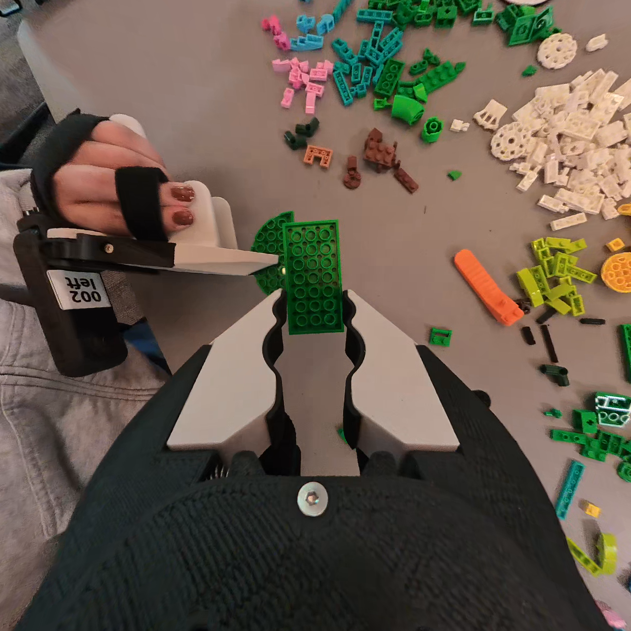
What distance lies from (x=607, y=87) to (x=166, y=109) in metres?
0.394

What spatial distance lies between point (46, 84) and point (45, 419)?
358 millimetres

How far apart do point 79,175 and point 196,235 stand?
0.231ft

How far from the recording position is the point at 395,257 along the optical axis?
24.0 centimetres

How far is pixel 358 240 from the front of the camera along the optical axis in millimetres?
245

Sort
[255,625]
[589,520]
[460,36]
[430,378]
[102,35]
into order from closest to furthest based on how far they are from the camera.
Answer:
[255,625] < [430,378] < [589,520] < [460,36] < [102,35]

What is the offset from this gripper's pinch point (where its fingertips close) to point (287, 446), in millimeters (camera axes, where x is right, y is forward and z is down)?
(-26, 94, 135)

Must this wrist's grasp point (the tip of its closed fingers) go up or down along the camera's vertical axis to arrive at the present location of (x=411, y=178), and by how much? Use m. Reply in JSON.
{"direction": "up", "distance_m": 0.108}

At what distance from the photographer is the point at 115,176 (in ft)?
0.501

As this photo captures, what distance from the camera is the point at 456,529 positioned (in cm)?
4.6

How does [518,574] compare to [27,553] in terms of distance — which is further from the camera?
[27,553]

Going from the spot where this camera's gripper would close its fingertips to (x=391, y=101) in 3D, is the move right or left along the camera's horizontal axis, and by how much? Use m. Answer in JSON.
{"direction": "right", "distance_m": 0.071}

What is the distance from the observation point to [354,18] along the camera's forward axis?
250 millimetres

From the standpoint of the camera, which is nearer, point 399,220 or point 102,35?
point 399,220

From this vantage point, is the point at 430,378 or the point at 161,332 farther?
the point at 161,332

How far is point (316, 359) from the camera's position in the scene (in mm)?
247

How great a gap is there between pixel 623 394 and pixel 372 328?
0.850 ft

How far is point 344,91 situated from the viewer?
0.247 meters

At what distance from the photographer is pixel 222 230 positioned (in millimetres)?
202

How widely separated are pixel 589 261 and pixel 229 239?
29.4cm

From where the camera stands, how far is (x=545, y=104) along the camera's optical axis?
21.8 centimetres

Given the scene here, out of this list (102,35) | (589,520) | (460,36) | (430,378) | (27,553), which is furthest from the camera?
(102,35)

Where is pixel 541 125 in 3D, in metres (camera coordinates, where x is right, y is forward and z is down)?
(0.190, 0.223, -0.160)

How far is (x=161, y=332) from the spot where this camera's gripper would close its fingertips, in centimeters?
19.5

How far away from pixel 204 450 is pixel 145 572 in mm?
23

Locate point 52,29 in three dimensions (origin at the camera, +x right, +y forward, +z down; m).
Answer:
(-0.291, 0.293, -0.316)

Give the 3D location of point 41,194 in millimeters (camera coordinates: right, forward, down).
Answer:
(-172, 166, -76)
